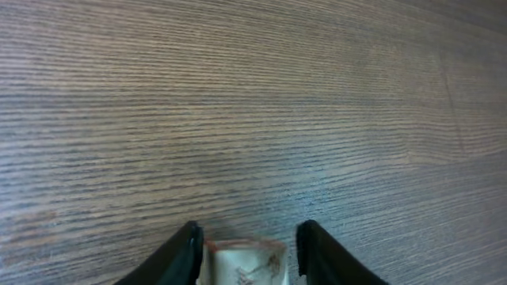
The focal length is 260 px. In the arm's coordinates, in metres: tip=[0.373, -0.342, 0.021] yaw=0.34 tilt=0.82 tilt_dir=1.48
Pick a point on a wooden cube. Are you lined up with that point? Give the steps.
Wooden cube: pixel (241, 261)
Where the gripper would land if lowered vertically: (251, 233)
Offset right in the image ≈ -0.008 m
Offset up in the image ≈ -0.007 m
Image right, in the arm's axes = (cos(yaw), sin(yaw)) = (cos(0.34), sin(0.34)) = (0.943, 0.333)
Image up, in the arm's axes = (-sin(yaw), cos(yaw)) = (-0.333, 0.943)
Move = offset right × image right + offset up × image up = -0.008 × (0.943, 0.333) + (-0.007) × (-0.333, 0.943) = (-0.005, -0.009) m
Target = tip + move = (0.373, -0.342) + (-0.005, -0.009) = (0.368, -0.351) m
Length of the move = √((-0.005)² + (-0.009)²) = 0.010 m
Lined up (within 0.02 m)? 0.010 < 0.02, so yes
